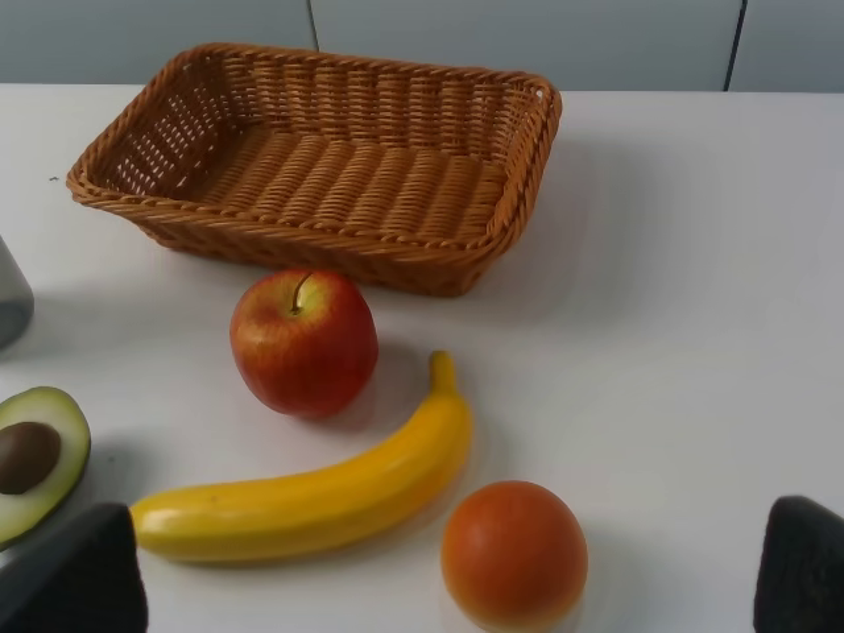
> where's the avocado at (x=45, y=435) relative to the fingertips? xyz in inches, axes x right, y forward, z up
(-7.7, 11.4, -1.1)
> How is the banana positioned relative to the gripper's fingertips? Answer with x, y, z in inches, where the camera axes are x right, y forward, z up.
(-2.1, 10.0, -2.3)
